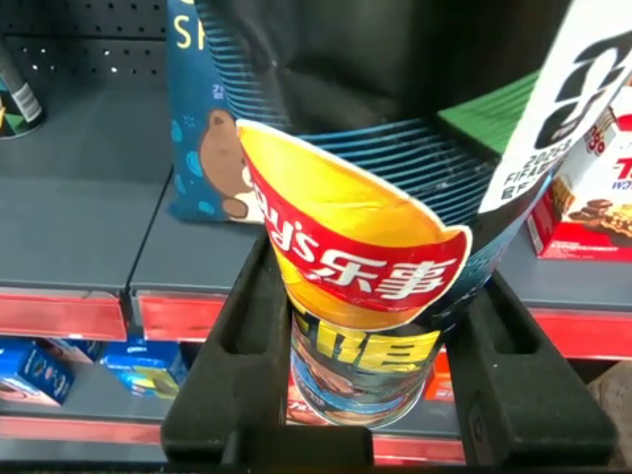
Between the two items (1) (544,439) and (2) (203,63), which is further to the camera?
(2) (203,63)

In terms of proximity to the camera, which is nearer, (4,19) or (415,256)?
(415,256)

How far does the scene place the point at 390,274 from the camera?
0.223 feet

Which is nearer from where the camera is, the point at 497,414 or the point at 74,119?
the point at 497,414

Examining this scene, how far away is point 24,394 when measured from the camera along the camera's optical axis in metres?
0.675

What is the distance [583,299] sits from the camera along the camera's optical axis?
32.3 cm

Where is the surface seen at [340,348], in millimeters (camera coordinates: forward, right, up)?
(92, 6, -24)

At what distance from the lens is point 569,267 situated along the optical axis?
1.115ft

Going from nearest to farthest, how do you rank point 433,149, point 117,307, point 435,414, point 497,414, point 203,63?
point 433,149 → point 497,414 → point 203,63 → point 117,307 → point 435,414

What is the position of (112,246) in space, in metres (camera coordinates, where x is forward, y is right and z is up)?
(0.365, -0.167, -0.008)

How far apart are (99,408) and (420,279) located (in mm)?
772

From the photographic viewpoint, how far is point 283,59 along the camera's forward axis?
46 millimetres

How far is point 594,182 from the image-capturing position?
27.6cm

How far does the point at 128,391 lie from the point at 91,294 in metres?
0.443

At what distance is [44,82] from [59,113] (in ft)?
0.196

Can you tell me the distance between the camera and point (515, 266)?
1.123 feet

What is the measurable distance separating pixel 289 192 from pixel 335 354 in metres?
0.048

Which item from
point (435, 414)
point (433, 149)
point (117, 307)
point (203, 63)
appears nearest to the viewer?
point (433, 149)

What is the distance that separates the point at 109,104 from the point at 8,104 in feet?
0.294

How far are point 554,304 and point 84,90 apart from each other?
0.513m

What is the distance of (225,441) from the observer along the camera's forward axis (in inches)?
2.66

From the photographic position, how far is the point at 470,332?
0.088 metres

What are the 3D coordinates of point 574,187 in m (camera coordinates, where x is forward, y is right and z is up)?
(0.289, 0.180, 0.034)
